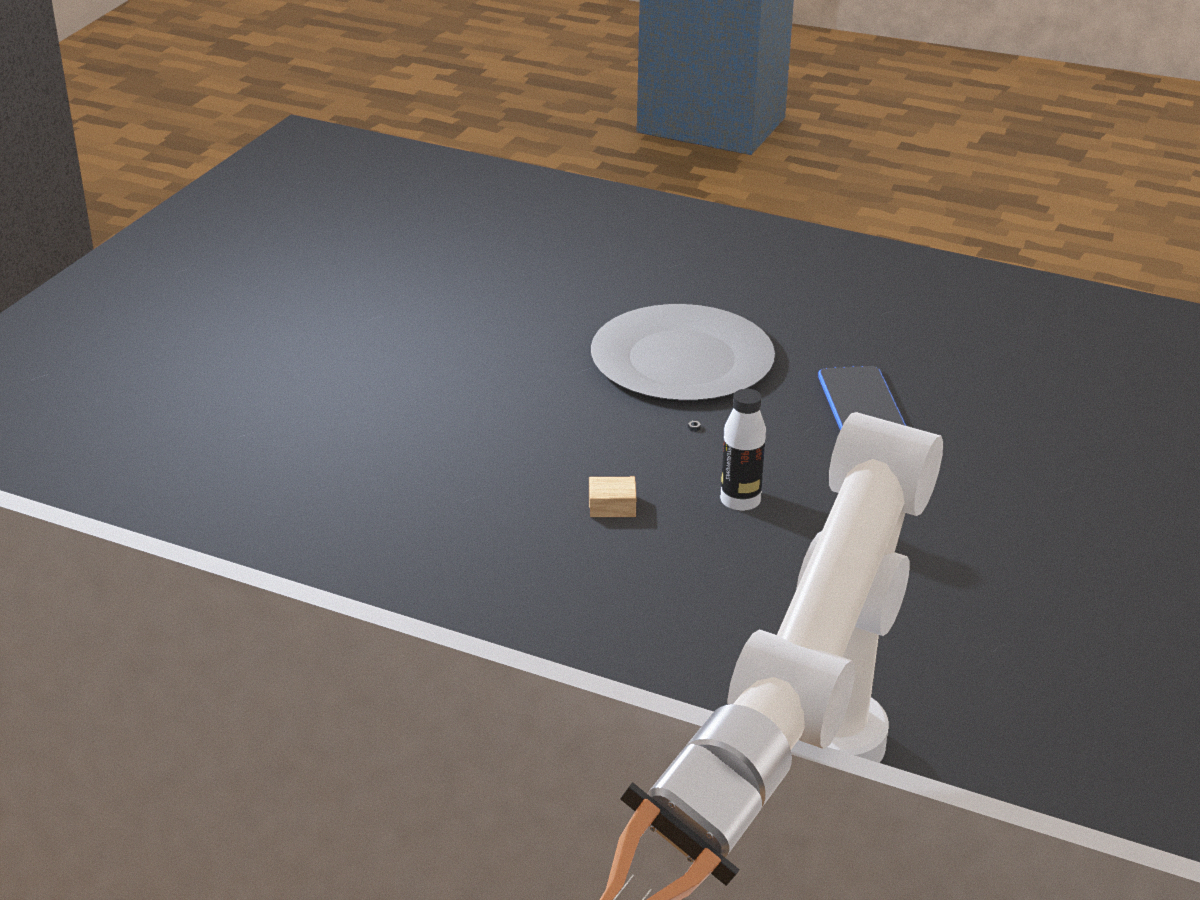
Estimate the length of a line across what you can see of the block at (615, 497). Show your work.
Real span ~ 5.0 cm
Edges: (589, 497), (635, 497)
Span in the image = 635 - 589 = 46 px
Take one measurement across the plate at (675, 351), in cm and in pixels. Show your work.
Real span ~ 22.6 cm
Edges: (591, 351), (773, 351)
Span in the image = 773 - 591 = 182 px
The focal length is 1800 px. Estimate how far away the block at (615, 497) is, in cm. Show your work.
Distance from the camera = focal length * real span / span in the image = 1800 * 5.0 / 46 = 195.7 cm
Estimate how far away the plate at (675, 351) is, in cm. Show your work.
Distance from the camera = focal length * real span / span in the image = 1800 * 22.6 / 182 = 223.5 cm
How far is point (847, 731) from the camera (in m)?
1.64
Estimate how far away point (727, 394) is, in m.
2.15
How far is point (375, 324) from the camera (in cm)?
230.9
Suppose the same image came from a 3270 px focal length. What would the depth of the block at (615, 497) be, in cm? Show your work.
Distance from the camera = focal length * real span / span in the image = 3270 * 5.0 / 46 = 355.4 cm
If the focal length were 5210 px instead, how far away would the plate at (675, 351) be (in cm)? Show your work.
Distance from the camera = focal length * real span / span in the image = 5210 * 22.6 / 182 = 647.0 cm
